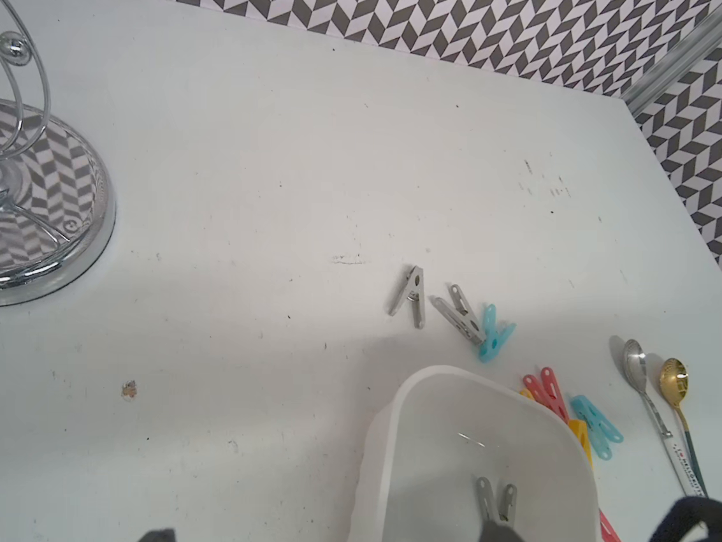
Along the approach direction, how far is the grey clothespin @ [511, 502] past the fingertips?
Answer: Close to 174 millimetres.
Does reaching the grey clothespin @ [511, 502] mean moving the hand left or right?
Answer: Right, as far as I can tell.
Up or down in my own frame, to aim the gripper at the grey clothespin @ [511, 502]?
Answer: It's down.
